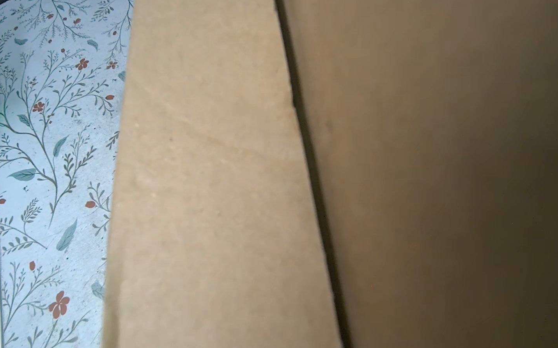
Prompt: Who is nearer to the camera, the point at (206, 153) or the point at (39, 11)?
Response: point at (206, 153)

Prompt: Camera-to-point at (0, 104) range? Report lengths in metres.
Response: 0.286

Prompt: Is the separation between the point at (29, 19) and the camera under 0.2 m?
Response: No.

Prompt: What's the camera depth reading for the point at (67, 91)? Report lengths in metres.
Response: 0.297

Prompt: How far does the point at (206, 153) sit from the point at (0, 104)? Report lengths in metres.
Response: 0.417

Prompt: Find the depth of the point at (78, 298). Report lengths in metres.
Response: 0.195

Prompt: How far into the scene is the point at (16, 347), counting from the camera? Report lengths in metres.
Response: 0.177

